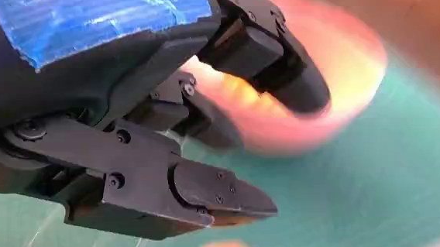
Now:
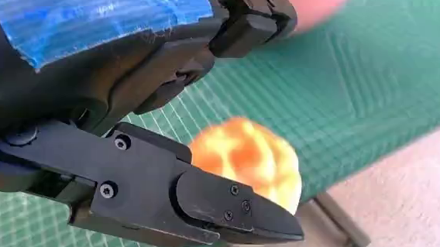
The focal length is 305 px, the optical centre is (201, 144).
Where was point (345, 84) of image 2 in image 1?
[329, 198]
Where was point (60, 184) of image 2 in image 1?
on the gripper
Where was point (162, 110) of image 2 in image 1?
hidden
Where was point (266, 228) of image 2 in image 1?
on the gripper
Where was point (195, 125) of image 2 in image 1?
hidden
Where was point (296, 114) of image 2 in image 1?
[284, 225]
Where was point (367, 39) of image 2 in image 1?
[352, 153]
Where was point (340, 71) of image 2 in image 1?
[326, 184]
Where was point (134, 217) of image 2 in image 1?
on the gripper
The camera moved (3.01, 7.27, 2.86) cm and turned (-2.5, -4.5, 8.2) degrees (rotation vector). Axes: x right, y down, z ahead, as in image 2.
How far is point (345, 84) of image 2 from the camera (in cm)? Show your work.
Match in image 1: (329, 198)
Lens distortion: small
With the camera's turn undone = (329, 198) rotated by (2.5, 4.5, -8.2) degrees = (363, 165)
Disparity in y = 165 - 84 = 81 px
Pixels from centre = 165 - 144 = 21 px
Depth = (focal length * move down - pixels from centre * move ahead) / disparity = (305 * 7.27 - 21 * 2.86) / 81 = (2217.35 - 60.06) / 81 = 2157.29 / 81 = 26.6 cm
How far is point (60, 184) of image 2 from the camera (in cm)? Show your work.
Match in image 1: it moves with the camera, so can't triangulate
Depth ≈ 7.0 cm
